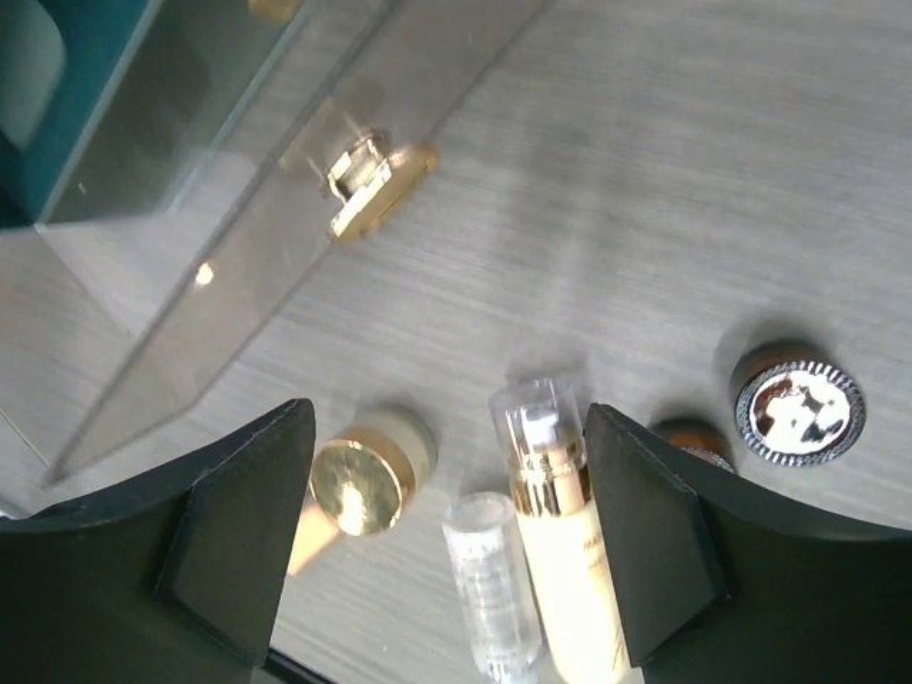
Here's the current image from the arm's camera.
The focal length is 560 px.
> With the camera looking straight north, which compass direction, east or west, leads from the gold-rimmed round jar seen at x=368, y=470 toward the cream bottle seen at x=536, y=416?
East.
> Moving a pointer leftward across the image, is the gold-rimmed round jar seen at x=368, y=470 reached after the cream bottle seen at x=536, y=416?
Yes.
